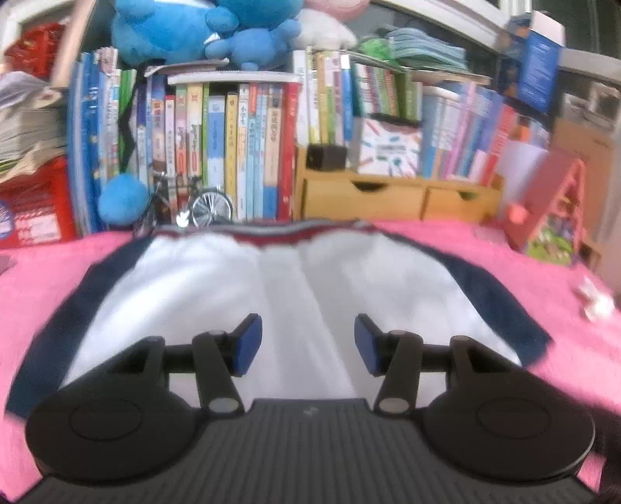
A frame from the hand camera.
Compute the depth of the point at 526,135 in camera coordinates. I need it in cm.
Around 49.6 cm
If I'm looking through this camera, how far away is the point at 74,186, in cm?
Around 31.6 cm
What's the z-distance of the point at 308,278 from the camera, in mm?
Around 315 mm
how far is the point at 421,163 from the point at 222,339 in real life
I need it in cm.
Around 53.1 cm
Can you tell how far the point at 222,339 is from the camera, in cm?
Around 9.8 cm
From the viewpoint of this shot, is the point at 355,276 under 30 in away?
Yes
